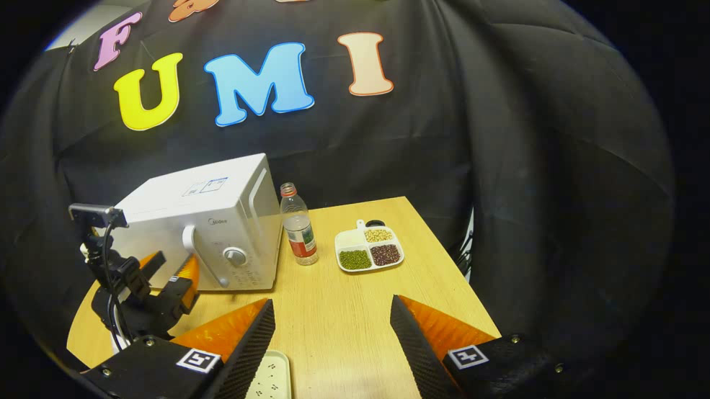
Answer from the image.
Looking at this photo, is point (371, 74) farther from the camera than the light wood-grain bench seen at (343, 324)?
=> Yes
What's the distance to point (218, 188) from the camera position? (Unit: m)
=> 0.384
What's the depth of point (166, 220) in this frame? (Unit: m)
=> 0.303
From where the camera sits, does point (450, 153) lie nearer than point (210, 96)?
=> No
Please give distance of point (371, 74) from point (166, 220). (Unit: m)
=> 0.775
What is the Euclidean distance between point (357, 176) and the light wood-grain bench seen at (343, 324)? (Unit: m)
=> 0.588
